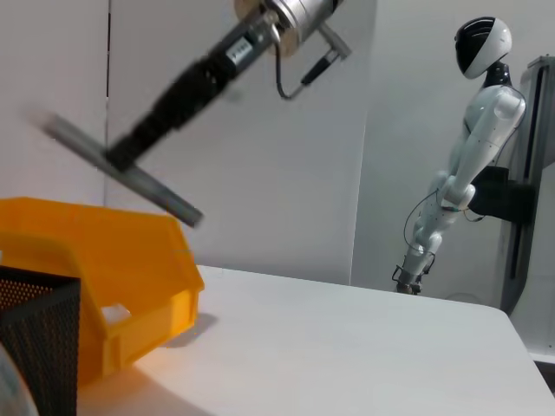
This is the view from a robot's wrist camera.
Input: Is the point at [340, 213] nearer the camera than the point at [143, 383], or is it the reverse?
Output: The point at [143, 383].
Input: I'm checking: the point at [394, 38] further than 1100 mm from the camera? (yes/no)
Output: Yes.
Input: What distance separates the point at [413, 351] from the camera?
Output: 533 mm.
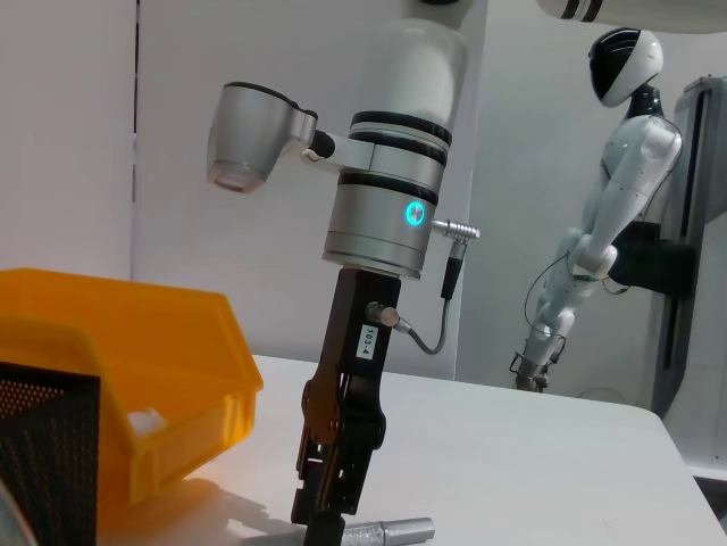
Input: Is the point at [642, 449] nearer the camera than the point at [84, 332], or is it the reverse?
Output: The point at [84, 332].
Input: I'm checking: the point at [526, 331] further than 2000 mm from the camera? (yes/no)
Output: Yes.
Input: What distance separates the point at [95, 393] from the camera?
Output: 314 mm.
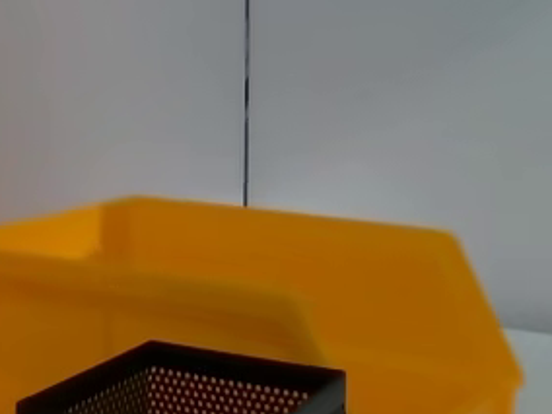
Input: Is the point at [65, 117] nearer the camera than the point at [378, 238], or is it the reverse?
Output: The point at [378, 238].
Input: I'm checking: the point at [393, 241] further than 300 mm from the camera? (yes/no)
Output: Yes.
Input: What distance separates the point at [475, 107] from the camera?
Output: 843 mm.
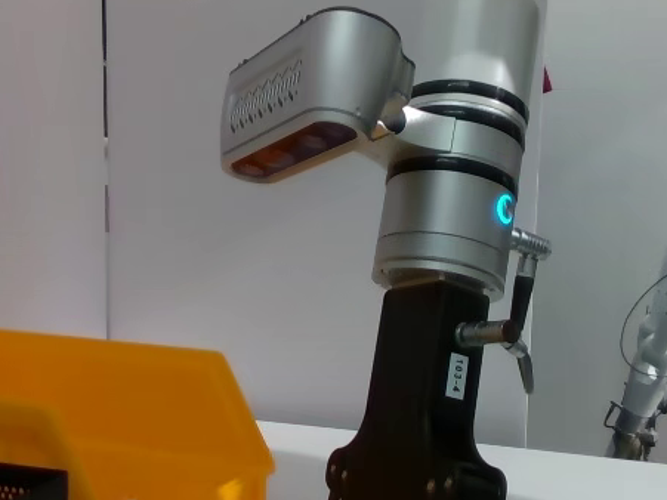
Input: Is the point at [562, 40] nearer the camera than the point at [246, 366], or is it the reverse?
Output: The point at [246, 366].
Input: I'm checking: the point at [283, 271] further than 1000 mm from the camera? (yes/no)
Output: No.
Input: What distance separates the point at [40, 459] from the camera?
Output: 386 mm.
